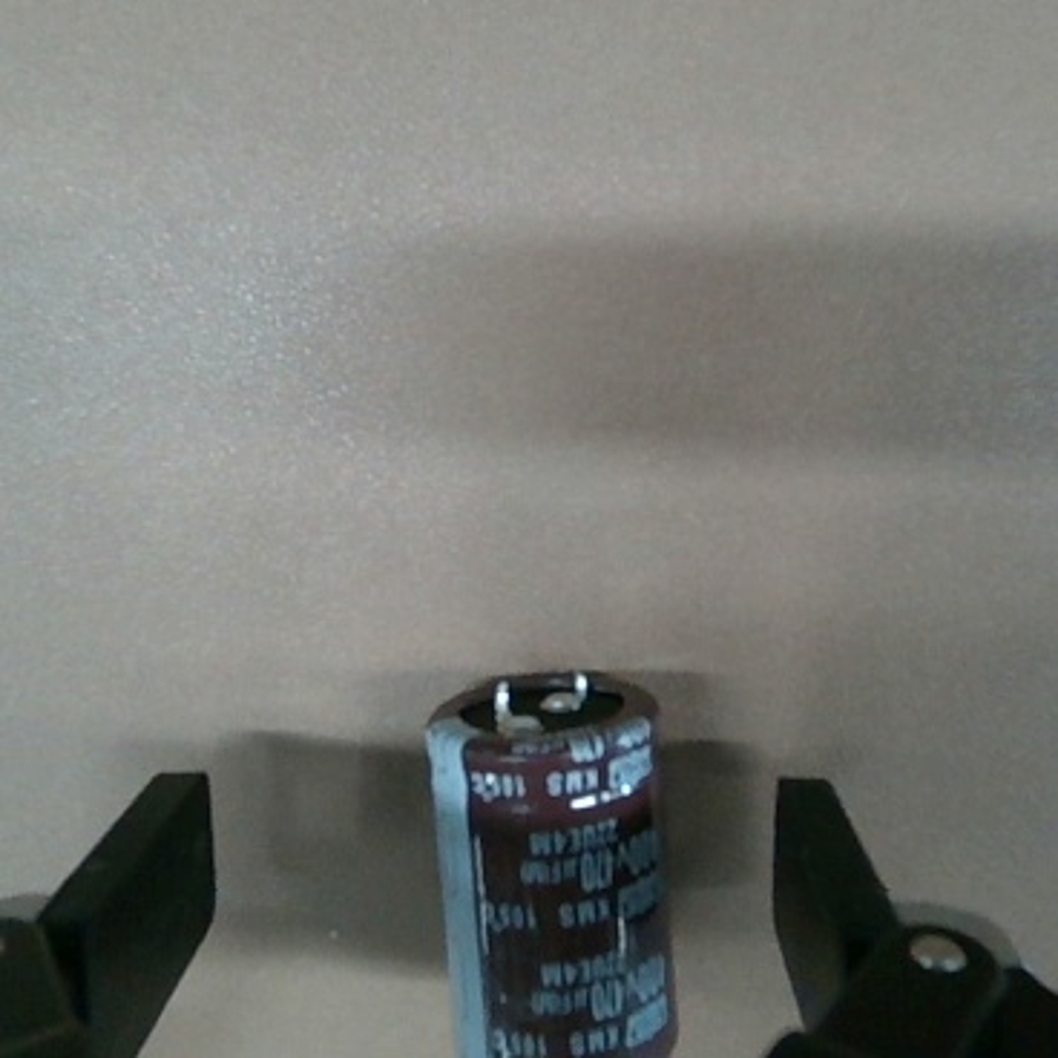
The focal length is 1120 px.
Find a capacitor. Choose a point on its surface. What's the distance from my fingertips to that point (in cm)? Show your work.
Where the fingertips would meet: pixel (491, 850), depth ≈ 16.4 cm
Capacitor: pixel (559, 884), depth ≈ 13.2 cm
Ahead = object depth - fingertip depth = 13.2 - 16.4 = -3.2 cm
Right of the fingertips ≈ 1.0 cm
Down from the fingertips ≈ -0.8 cm
Straight-line distance = sqrt(ahead^2 + right^2 + down^2) = sqrt((-3.2)^2 + 1.0^2 + (-0.8)^2) = 3.4 cm
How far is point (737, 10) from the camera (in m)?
0.149
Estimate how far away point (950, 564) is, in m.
0.153
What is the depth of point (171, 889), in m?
0.139
